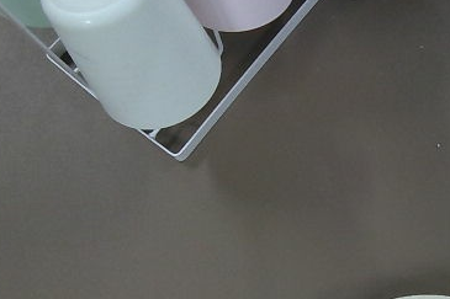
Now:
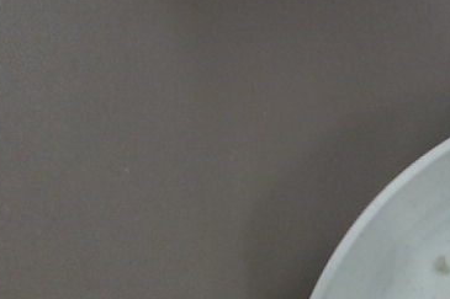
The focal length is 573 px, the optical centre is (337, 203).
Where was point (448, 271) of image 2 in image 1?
out of view
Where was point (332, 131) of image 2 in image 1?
[313, 296]
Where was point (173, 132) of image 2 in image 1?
[239, 293]
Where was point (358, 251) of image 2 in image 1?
out of view
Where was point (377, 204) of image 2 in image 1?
out of view
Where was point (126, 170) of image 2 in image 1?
out of view
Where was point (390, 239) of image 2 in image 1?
out of view
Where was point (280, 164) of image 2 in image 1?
out of view
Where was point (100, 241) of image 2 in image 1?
out of view
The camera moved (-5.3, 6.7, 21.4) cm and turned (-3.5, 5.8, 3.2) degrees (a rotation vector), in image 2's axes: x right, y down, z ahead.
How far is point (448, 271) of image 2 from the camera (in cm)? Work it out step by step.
Same point in image 1: out of view, so can't triangulate
Estimated depth ≈ 18.5 cm
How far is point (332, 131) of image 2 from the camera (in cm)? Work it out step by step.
Same point in image 1: (313, 296)
Lens distortion: small
Without the rotation = (313, 296) rotated by (3.5, -5.8, -3.2) degrees = (259, 264)
Disparity in y = 264 − 131 = 133 px
Pixels from centre = 264 − 203 = 61 px
Depth = (focal length × move down − pixels from centre × move ahead) / disparity = (573 × 6.7 − 61 × 21.4) / 133 = (3839.1 − 1305.4) / 133 = 2533.7 / 133 = 19.1 cm
